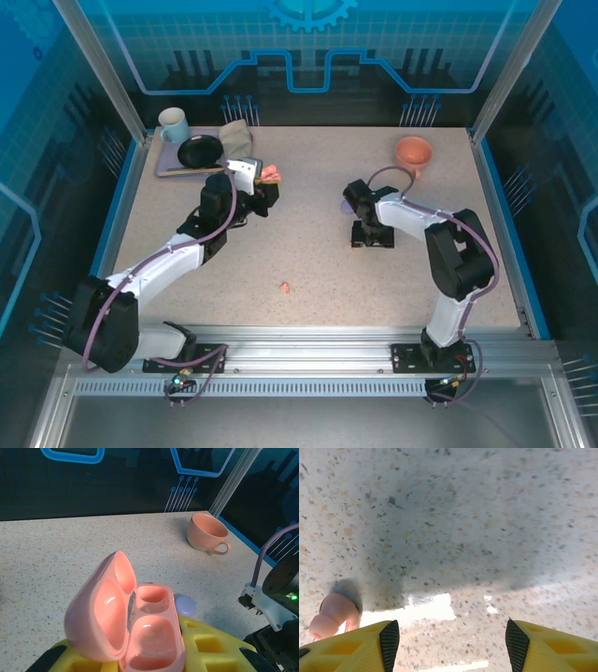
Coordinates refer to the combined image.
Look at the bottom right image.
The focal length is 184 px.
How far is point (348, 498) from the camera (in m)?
0.086
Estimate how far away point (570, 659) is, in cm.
5.6
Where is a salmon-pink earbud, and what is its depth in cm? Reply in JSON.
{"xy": [333, 614], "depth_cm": 9.2}
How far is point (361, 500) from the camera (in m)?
0.087
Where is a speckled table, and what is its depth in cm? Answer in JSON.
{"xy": [485, 518], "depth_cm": 9.7}
